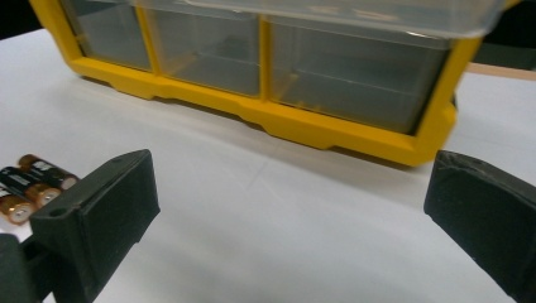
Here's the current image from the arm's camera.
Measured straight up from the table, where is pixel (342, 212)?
Its height is 0.0 centimetres.
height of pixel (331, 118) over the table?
It's 2.6 centimetres up.
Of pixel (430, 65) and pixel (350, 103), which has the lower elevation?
It's pixel (350, 103).
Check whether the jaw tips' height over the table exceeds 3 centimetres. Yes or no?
yes
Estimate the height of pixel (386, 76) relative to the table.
Its height is 6.6 centimetres.
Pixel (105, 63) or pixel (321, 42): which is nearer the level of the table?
Pixel (105, 63) is lower.
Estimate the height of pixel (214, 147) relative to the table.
Its height is 0.0 centimetres.
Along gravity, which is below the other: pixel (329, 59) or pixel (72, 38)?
It's pixel (72, 38).
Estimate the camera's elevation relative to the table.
It's 14.6 centimetres up.
